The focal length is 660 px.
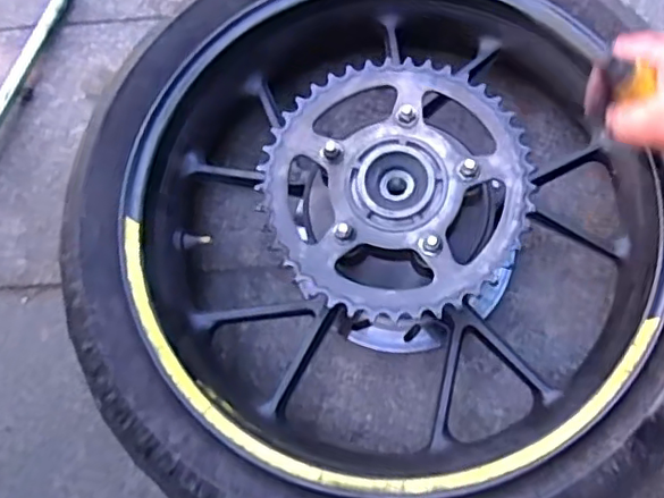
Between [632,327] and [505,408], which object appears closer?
[632,327]

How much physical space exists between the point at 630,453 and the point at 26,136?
672 mm

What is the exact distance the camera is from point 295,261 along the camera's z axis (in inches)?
19.12

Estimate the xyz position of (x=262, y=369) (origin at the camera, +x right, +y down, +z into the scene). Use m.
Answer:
(-0.064, 0.115, 0.642)

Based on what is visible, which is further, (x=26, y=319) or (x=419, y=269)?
(x=26, y=319)

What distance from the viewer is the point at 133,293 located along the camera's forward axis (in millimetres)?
549

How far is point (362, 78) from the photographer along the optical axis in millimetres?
518

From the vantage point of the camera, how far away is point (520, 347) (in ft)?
2.007

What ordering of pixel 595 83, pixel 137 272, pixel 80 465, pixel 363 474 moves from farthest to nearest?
pixel 80 465 → pixel 137 272 → pixel 363 474 → pixel 595 83

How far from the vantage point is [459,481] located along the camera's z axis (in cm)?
47.4

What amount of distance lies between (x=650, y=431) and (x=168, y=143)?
46.4cm

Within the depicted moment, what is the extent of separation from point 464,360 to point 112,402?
12.10 inches

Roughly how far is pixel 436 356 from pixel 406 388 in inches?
1.61

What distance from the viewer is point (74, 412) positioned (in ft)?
2.179

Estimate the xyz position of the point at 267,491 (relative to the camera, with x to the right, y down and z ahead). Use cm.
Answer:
(-4.6, 17.8, 49.3)

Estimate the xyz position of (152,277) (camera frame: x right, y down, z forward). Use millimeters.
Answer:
(-147, 24, 571)

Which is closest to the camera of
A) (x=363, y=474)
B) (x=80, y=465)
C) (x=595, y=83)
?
(x=595, y=83)

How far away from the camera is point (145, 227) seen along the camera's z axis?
0.583 metres

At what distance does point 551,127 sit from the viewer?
676 millimetres

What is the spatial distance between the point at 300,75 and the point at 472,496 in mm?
441

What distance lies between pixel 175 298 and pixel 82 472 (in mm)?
203

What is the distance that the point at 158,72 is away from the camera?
1.937 ft

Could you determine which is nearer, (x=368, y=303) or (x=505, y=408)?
(x=368, y=303)
